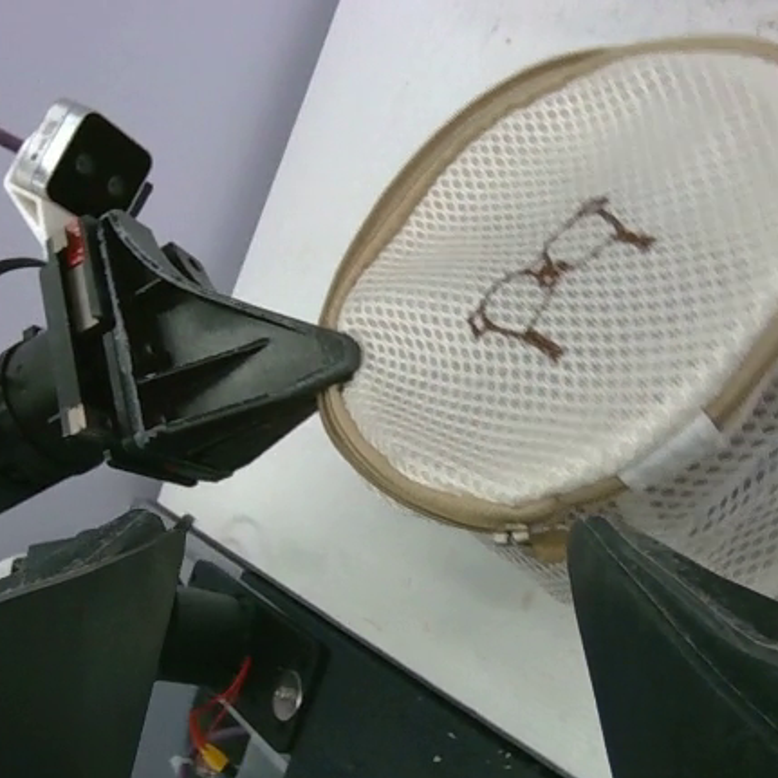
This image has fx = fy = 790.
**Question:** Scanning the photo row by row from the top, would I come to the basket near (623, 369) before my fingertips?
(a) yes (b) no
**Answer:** a

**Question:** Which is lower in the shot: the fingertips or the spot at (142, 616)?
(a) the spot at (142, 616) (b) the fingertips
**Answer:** a

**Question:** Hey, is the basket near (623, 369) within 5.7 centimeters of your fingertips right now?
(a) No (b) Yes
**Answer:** a

